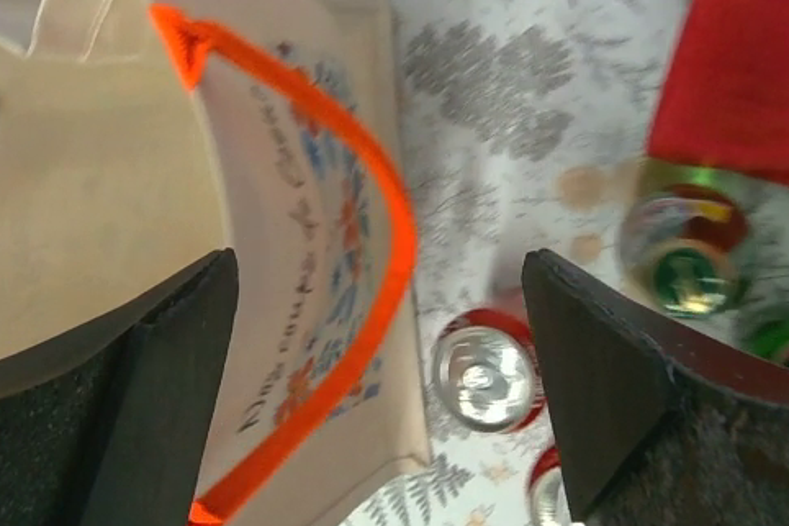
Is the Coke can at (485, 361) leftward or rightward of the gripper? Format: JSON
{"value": "right"}
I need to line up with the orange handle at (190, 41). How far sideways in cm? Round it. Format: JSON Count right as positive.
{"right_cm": -7}
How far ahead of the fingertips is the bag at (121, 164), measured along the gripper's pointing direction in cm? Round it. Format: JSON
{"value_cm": 17}
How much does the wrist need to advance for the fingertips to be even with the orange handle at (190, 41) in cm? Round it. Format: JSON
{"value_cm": 11}
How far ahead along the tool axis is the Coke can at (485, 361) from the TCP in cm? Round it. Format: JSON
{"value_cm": 5}
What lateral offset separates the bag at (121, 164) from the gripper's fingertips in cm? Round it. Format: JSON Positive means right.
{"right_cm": -16}
